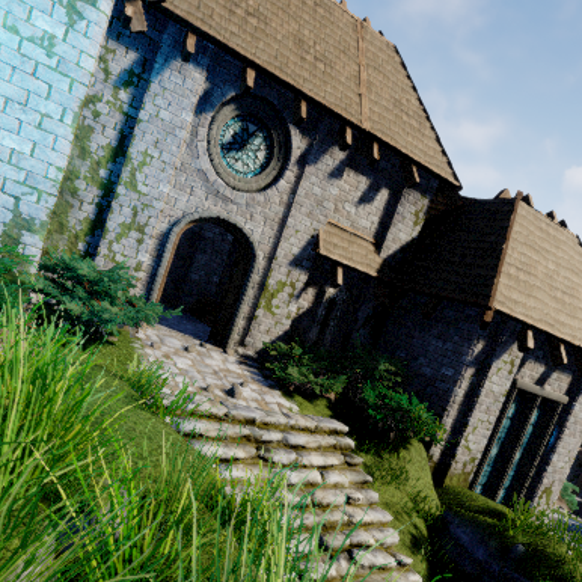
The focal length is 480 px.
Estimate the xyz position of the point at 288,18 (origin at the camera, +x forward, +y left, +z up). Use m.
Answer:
(11.71, 0.11, 6.08)

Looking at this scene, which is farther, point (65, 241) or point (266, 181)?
point (266, 181)

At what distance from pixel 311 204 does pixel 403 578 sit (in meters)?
8.09

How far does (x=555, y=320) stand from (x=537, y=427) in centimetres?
322

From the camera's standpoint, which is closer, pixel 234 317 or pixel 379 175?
pixel 234 317

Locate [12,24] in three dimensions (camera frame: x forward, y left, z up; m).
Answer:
(6.17, 3.47, 3.27)

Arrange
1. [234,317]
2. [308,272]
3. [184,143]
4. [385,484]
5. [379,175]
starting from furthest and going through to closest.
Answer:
[379,175]
[308,272]
[234,317]
[184,143]
[385,484]

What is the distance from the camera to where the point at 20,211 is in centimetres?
644

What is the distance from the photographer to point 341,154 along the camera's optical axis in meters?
12.0

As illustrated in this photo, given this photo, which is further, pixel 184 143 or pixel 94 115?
pixel 184 143

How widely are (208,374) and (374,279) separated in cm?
586

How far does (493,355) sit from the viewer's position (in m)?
11.4

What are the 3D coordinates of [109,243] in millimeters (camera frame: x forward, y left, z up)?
(9710, 3705, 929)

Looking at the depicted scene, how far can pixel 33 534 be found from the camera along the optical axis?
2.02m

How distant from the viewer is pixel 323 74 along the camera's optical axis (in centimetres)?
1169

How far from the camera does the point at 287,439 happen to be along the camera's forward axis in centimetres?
808

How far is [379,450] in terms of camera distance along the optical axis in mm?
10111

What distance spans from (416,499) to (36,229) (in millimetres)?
8575

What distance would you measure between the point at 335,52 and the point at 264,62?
261cm

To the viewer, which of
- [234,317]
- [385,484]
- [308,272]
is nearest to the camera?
[385,484]

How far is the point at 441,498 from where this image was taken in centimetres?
1080

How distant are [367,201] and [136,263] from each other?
20.1 feet

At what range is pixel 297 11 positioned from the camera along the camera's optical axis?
12.0 meters
